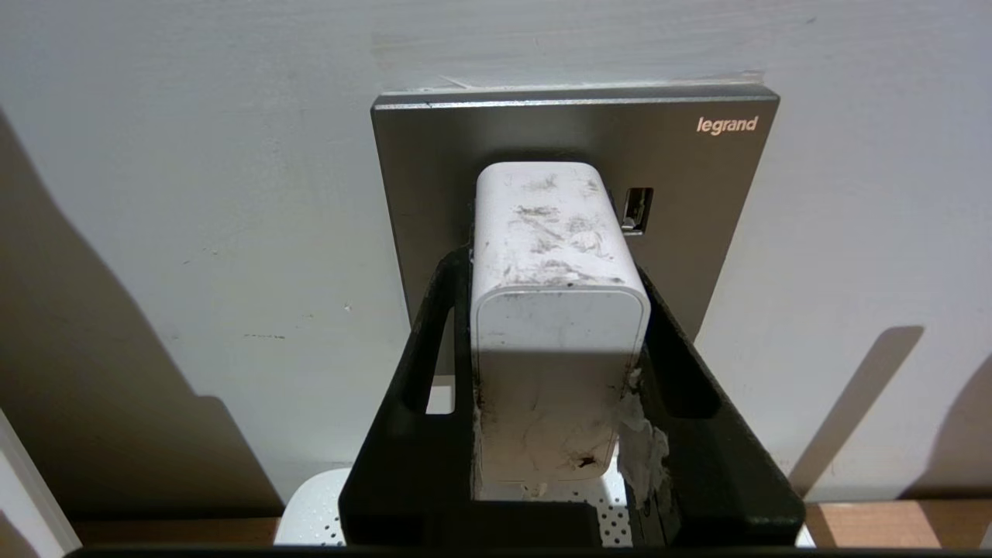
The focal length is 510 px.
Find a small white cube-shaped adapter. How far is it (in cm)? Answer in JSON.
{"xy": [559, 299], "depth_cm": 9.0}
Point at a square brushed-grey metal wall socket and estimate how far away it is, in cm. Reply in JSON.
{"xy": [669, 140], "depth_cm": 11.5}
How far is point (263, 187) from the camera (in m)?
0.14
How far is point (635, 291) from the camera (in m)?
0.09
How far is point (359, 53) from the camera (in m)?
0.11
